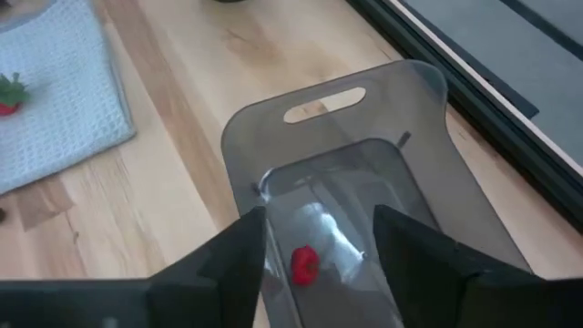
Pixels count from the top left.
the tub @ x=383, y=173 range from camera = 24.1 cm
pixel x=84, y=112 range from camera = 25.8 cm
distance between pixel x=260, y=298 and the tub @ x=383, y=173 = 13.3 cm
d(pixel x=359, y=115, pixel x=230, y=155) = 10.3 cm
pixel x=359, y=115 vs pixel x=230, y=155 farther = Pixel x=359, y=115
